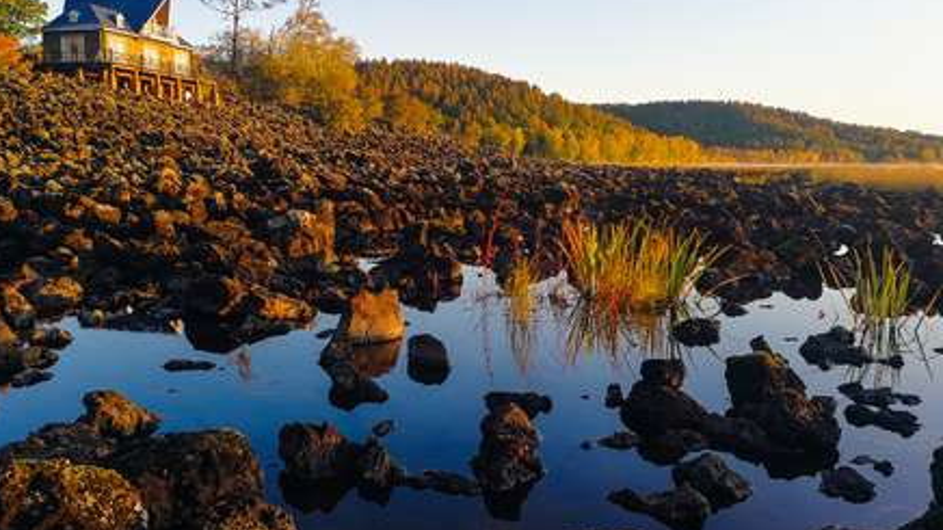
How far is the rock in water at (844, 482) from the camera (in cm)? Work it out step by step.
Endpoints: (820, 476), (877, 492)
Real size ≈ 39.7 cm
Size in pixels = √((877 − 820)² + (492 − 476)²) = 59 px
Focal length ≈ 670 px
Distance from the camera = focal length × real size / size in pixels = 670 × 39.7 / 59 = 450.8 cm
